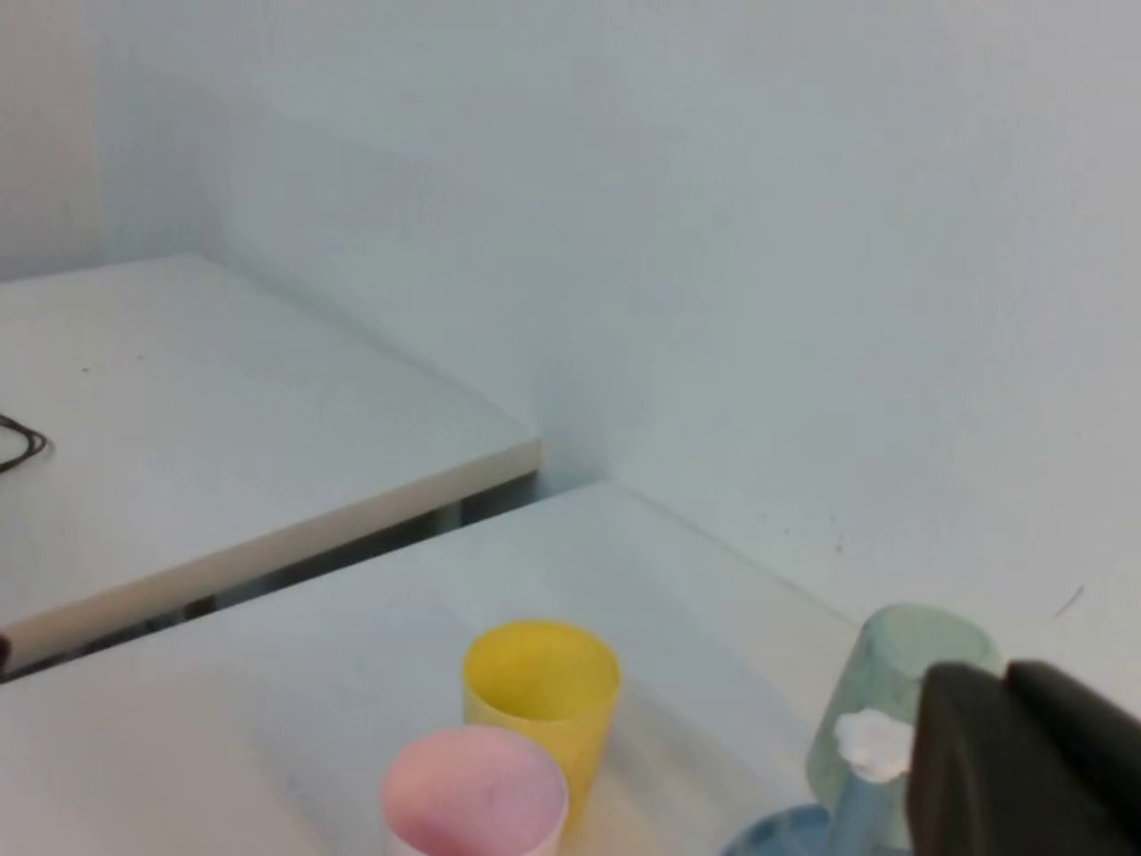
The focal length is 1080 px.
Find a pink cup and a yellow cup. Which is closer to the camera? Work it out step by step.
Pink cup: at (473, 789), depth ≈ 47.8 cm
Yellow cup: at (541, 678), depth ≈ 55.3 cm
Compare the depths: 47.8 < 55.3
Answer: pink cup
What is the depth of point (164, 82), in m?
1.24
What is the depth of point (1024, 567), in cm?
63.8
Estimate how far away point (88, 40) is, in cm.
134.4
